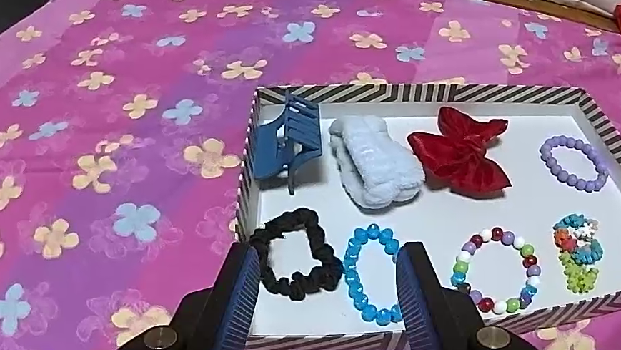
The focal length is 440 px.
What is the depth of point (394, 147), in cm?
32.2
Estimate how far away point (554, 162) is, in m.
0.35
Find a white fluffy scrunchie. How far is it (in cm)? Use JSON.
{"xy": [382, 175], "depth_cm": 29.8}
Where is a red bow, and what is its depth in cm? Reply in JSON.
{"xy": [454, 156], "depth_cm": 33.1}
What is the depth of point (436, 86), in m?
0.39
